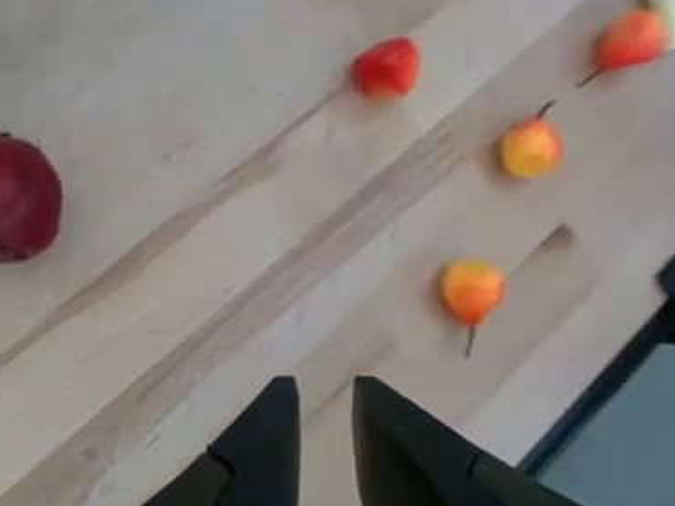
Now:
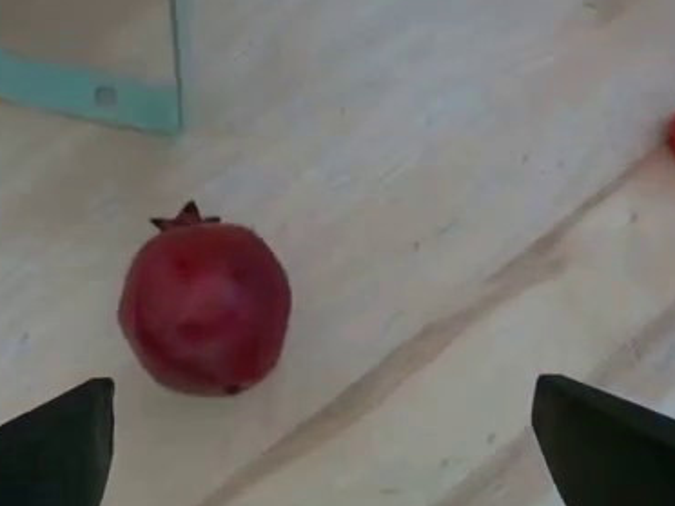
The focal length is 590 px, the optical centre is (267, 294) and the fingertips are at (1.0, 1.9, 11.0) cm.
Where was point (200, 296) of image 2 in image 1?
out of view
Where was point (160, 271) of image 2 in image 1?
out of view
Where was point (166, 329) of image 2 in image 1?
out of view
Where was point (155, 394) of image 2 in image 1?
out of view
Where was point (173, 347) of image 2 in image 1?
out of view
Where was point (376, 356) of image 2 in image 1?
[141, 235]
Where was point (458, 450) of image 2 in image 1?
[203, 300]
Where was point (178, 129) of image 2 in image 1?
out of view
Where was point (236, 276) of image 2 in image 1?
[18, 176]
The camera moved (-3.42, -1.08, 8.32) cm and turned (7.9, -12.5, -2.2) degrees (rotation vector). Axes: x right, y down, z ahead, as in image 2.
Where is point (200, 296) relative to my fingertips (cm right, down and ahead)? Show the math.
Match in image 1: out of view, so can't triangulate
Depth ~ 15.1 cm
Right of the camera = (x - centre x) * depth / focal length = (200 - 267) * 15.1 / 590 = -1.7 cm
Down from the camera = (y - centre y) * depth / focal length = (296 - 294) * 15.1 / 590 = 0.1 cm
From the fingertips = (right, down, depth) - fingertips = (-1.7, 0.1, 15.1) - (1.0, 1.9, 11.0) = (-2.7, -1.8, 4.1) cm
Is that point where the fingertips would close? no
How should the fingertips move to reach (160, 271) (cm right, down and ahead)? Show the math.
Match in image 1: out of view, so can't triangulate
Depth ~ 15.4 cm
Right of the camera = (x - centre x) * depth / focal length = (160 - 267) * 15.4 / 590 = -2.8 cm
Down from the camera = (y - centre y) * depth / focal length = (271 - 294) * 15.4 / 590 = -0.6 cm
From the fingertips = (right, down, depth) - fingertips = (-2.8, -0.6, 15.4) - (1.0, 1.9, 11.0) = (-3.8, -2.5, 4.4) cm
Is that point where the fingertips would close? no
